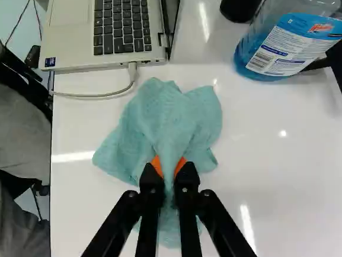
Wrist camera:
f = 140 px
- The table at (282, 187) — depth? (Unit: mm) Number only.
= 213
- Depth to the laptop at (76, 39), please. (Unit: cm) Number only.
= 25.2
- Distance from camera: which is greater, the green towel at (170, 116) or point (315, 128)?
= point (315, 128)
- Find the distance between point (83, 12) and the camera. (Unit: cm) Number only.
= 26.6
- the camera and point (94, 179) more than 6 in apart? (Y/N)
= Y
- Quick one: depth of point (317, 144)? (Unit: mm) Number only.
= 231
